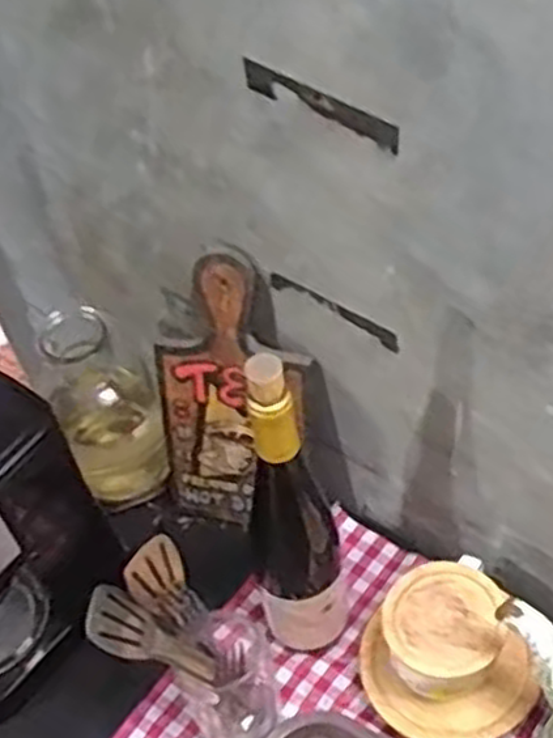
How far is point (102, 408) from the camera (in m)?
0.84
